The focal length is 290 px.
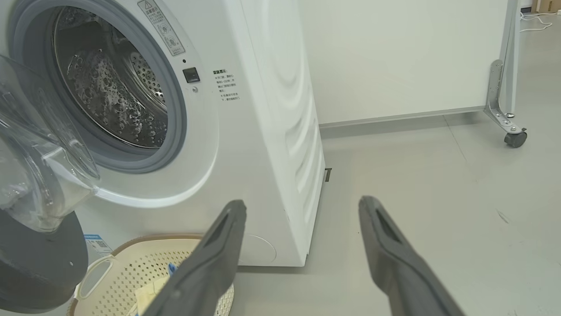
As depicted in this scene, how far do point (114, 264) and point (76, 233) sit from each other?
0.233m

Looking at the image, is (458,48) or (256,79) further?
(458,48)

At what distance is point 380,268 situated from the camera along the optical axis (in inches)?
3.49

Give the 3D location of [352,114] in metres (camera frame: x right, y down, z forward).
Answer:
(0.268, -0.161, 1.060)

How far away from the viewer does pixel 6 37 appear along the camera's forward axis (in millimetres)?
491

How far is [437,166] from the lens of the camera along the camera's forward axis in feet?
2.753

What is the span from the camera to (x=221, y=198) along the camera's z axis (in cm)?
55.3

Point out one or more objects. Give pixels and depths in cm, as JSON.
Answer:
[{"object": "basket", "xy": [125, 286], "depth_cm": 64.5}, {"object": "small blue sticker", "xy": [98, 244], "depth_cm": 75.3}, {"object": "door", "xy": [3, 269], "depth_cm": 27.9}]

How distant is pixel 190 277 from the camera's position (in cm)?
7.5

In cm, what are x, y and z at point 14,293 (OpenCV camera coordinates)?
(-26.6, 13.5, 29.2)

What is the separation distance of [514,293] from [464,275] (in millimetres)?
85

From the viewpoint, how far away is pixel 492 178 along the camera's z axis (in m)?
0.734

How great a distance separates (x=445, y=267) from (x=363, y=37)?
28.09 inches

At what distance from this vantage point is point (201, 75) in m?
0.445

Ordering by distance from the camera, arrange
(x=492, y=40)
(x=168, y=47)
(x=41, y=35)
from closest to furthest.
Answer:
(x=168, y=47) < (x=41, y=35) < (x=492, y=40)

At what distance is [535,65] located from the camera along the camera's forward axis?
50.76 inches

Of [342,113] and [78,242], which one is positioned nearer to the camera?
[78,242]

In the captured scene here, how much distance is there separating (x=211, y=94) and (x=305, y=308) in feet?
1.440
